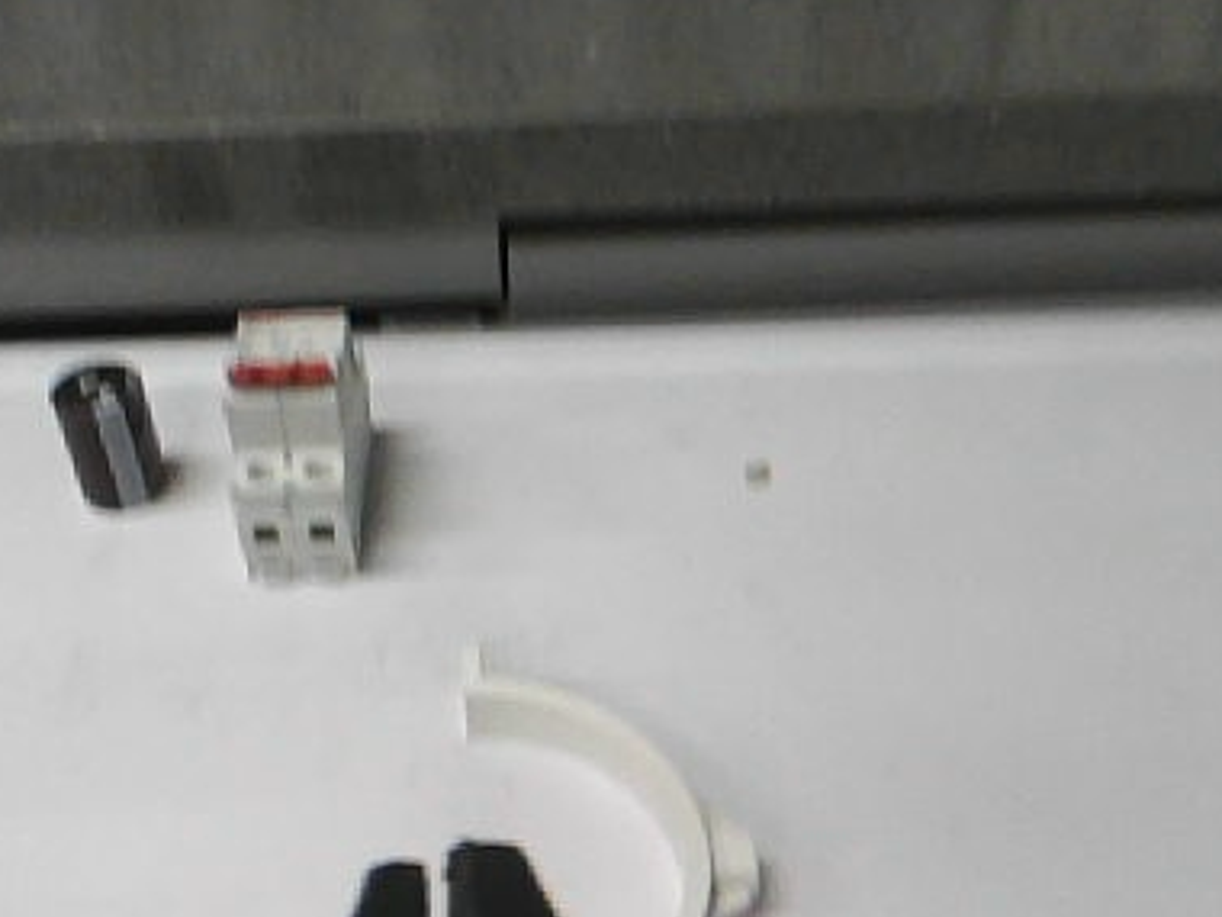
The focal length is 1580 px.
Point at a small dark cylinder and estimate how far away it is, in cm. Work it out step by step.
Pixel: (101, 403)
Edges: (87, 365), (133, 502)
Apparent size = √((133 - 87)² + (502 - 365)²) = 145 px
Real size ≈ 4.8 cm
Distance from the camera = focal length · real size / apparent size = 1580 · 4.8 / 145 = 52.3 cm
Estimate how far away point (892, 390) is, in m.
0.547
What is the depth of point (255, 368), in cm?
46.8
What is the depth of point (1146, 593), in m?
0.469
